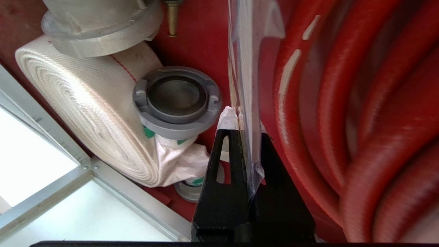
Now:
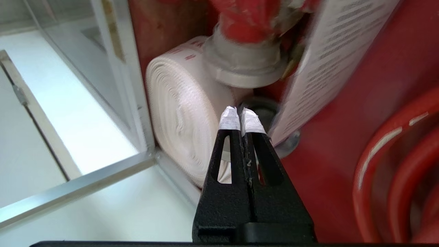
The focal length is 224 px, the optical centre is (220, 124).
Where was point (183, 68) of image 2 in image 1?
[47, 57]
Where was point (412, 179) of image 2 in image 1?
[335, 115]
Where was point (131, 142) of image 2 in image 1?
[70, 159]
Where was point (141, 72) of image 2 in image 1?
[16, 75]
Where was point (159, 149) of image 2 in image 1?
[98, 159]
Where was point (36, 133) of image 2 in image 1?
out of view
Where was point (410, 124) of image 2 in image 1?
[305, 38]
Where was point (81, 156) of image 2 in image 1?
[14, 191]
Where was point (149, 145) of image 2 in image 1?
[81, 158]
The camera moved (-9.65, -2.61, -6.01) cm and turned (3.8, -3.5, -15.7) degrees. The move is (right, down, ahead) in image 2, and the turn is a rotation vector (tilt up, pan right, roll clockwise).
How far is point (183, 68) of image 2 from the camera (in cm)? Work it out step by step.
Same point in image 1: (47, 57)
Lens distortion: small
Corrected for the turn = (47, 57) rotated by (-3.8, 3.5, 15.7) degrees = (92, 36)
Disparity in x = 92 - 183 = -91 px
Pixels from centre = 92 - 220 = -128 px
Depth = (focal length · move right - pixels from centre · move ahead) / disparity = (224 · (-9.65) - (-128) · (-6.01)) / (-91) = (-2161.6 - 769.28) / (-91) = -2930.88 / (-91) = 32.2 cm
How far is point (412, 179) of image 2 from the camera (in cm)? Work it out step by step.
Same point in image 1: (335, 115)
Lens distortion: small
Corrected for the turn = (335, 115) rotated by (-3.8, 3.5, 15.7) degrees = (349, 164)
Disparity in x = 349 - 412 = -63 px
Pixels from centre = 349 - 220 = 129 px
Depth = (focal length · move right - pixels from centre · move ahead) / disparity = (224 · (-9.65) - 129 · (-6.01)) / (-63) = (-2161.6 - (-775.29)) / (-63) = -1386.31 / (-63) = 22.0 cm
